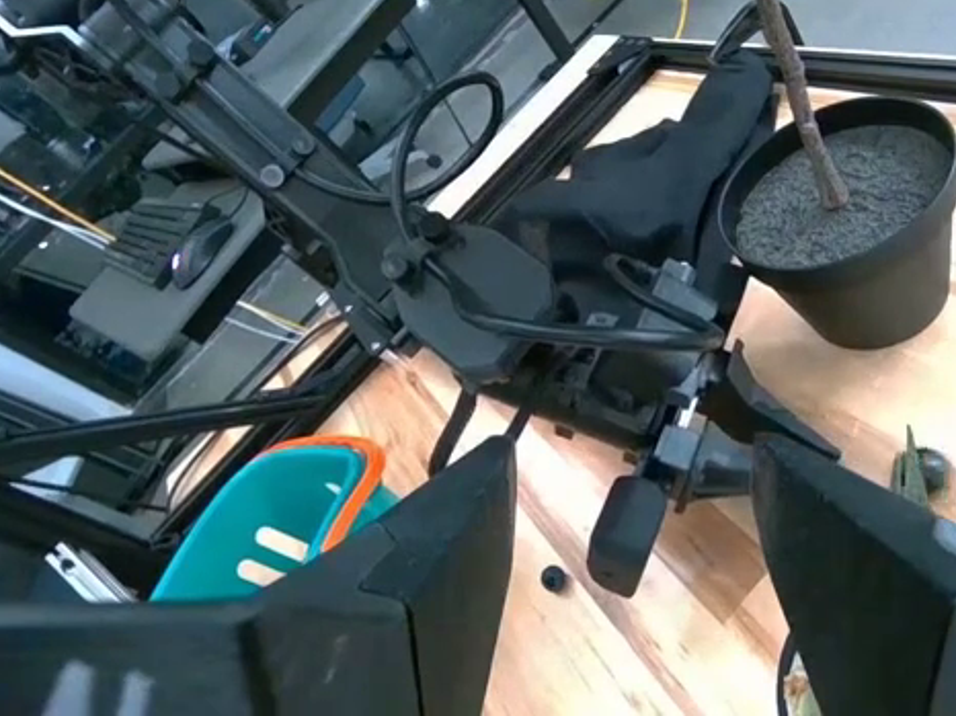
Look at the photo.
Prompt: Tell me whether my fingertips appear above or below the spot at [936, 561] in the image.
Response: above

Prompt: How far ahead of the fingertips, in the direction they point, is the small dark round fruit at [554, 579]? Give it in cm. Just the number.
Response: 23.8

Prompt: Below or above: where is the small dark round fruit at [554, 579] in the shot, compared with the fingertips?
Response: below

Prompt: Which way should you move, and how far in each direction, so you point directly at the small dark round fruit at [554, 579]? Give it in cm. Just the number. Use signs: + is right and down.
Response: -2.6, +22.3

